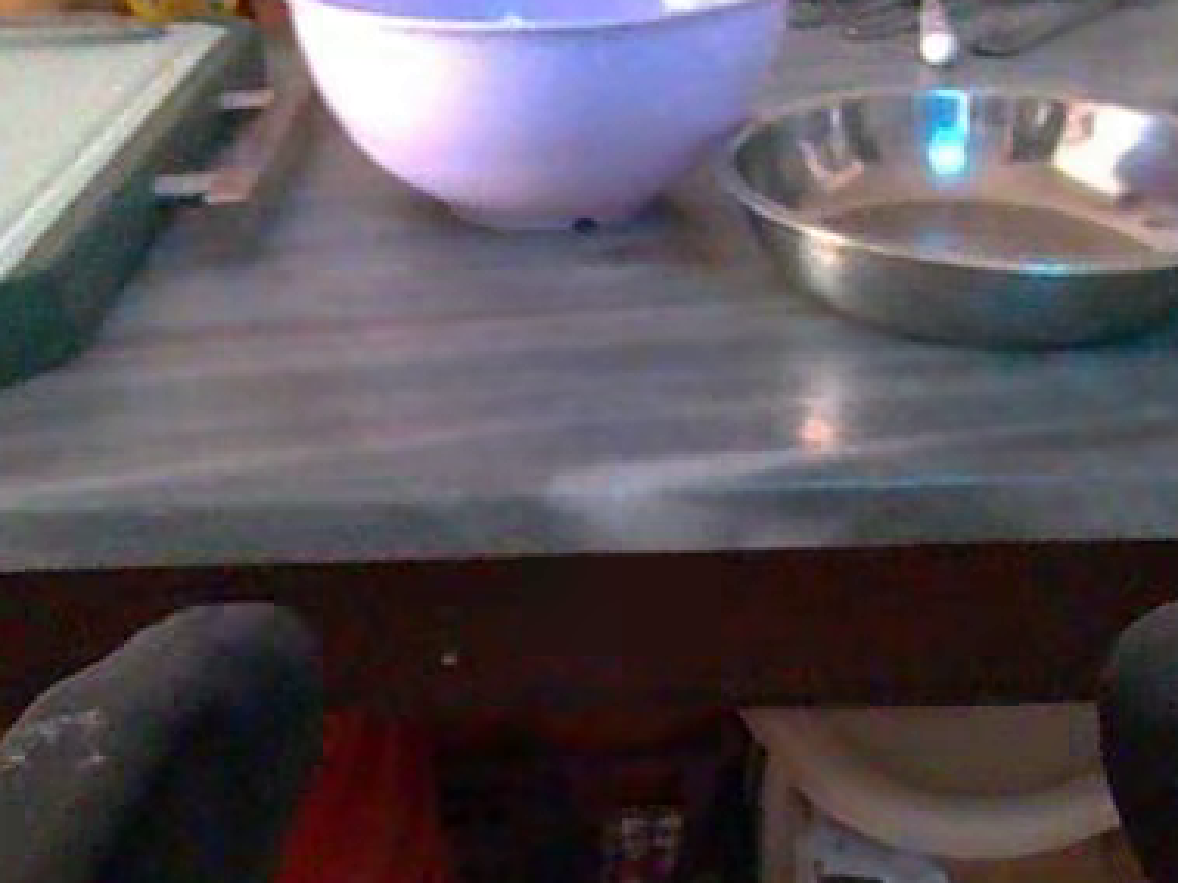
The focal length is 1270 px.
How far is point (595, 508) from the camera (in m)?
0.254
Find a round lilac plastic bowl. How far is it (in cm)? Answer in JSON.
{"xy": [536, 76], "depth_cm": 30.3}
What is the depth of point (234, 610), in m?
0.096
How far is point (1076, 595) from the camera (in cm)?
26.7
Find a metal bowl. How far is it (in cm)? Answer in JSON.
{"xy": [989, 219], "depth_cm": 35.2}
